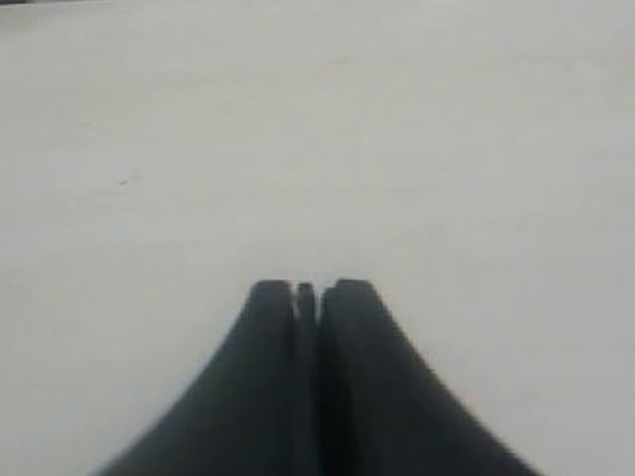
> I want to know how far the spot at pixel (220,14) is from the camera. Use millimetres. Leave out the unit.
642
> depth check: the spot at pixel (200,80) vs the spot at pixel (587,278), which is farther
spot at pixel (200,80)
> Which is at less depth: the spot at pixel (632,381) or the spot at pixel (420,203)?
spot at pixel (632,381)
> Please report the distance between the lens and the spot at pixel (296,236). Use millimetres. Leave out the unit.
448
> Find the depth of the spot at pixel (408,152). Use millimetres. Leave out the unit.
498
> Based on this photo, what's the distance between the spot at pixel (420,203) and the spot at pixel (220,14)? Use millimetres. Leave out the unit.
252
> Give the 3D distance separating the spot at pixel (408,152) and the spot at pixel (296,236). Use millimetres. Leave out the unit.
88
